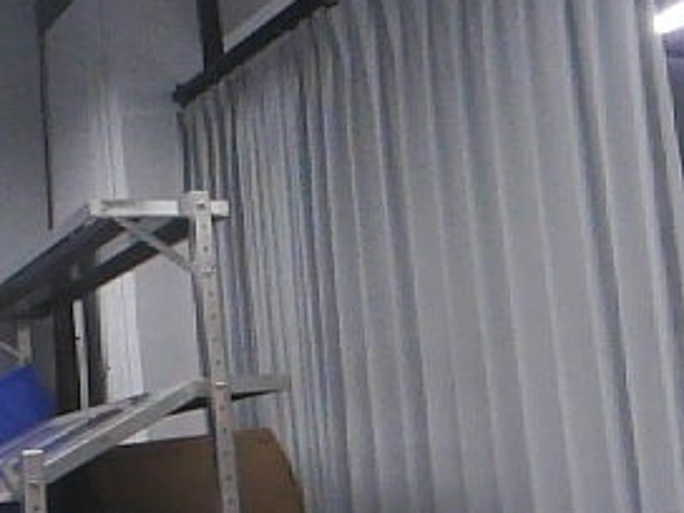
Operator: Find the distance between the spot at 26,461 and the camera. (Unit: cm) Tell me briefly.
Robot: The spot at 26,461 sits 257 centimeters from the camera.
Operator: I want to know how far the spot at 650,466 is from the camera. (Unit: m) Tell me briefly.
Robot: The z-distance from the camera to the spot at 650,466 is 2.91 meters.
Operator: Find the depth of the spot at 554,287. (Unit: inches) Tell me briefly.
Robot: From where the picture was taken, the spot at 554,287 is about 123 inches away.
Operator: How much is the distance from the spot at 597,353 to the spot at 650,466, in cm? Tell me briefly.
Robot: Straight-line distance, the spot at 597,353 to the spot at 650,466: 31 centimeters.
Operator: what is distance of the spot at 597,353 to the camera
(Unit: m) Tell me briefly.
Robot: The spot at 597,353 appears at a camera distance of 3.03 meters.
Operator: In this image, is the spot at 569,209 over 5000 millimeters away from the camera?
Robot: no
